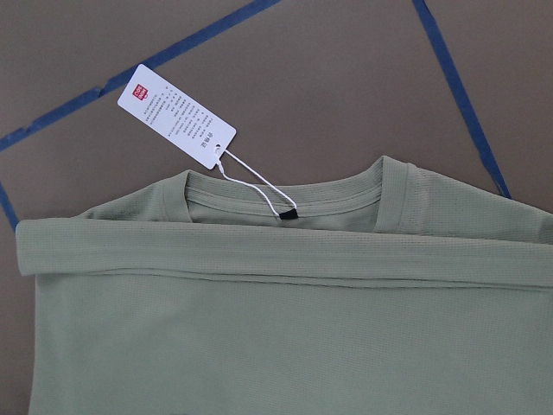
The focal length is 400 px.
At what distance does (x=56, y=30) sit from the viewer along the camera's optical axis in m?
0.331

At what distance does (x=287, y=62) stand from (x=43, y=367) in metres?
0.344

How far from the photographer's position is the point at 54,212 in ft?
1.149

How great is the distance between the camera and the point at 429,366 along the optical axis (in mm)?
329

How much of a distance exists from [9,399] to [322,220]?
335 millimetres

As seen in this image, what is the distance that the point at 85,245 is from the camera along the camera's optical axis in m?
0.344

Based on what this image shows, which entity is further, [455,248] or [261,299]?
[261,299]

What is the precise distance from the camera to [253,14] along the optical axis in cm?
32.2

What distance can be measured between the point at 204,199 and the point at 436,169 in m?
0.190

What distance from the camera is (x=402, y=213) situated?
0.323 metres

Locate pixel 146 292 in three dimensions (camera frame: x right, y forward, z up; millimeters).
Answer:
(-114, 349, -75)

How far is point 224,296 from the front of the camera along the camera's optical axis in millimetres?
341

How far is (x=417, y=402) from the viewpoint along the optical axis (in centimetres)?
33.2

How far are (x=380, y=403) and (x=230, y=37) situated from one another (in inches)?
12.90

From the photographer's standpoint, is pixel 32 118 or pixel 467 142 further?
pixel 32 118

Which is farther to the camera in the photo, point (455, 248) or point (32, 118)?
point (32, 118)

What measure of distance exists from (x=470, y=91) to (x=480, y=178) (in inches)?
2.70

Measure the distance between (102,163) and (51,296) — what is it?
0.129 metres

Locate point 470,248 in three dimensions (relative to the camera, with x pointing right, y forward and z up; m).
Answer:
(0.150, 0.311, -0.033)

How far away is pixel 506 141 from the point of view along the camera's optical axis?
12.25 inches

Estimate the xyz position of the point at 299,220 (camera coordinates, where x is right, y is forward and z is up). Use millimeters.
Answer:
(18, 332, -12)
